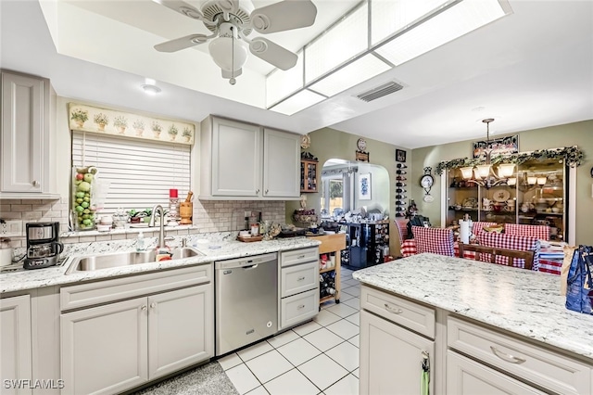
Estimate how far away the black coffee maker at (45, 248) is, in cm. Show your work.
Edge pixels: (43, 222), (43, 267)
Physical size ~ 32.1 cm
Size in the image = 267 - 222 = 45 px
Focal length ~ 250 px
Depth = focal length * physical size / size in the image = 250 * 32.1 / 45 = 178.3 cm
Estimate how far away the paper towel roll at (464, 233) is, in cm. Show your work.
Edge pixels: (465, 220), (464, 243)
Physical size ~ 29.1 cm
Size in the image = sqrt((465 - 464)**2 + (243 - 220)**2) = 23 px
Depth = focal length * physical size / size in the image = 250 * 29.1 / 23 = 316.3 cm
